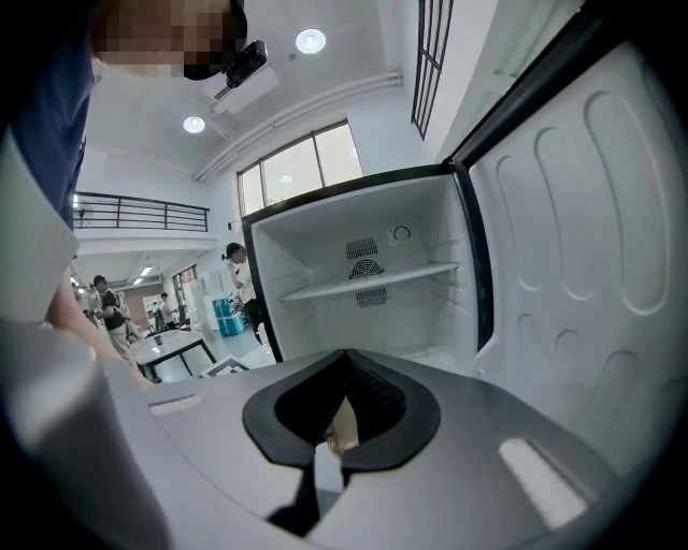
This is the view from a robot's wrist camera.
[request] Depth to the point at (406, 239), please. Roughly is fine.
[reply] 0.4 m
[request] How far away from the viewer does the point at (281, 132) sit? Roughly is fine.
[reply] 3.0 m
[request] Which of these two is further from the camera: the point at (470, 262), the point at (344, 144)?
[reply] the point at (344, 144)
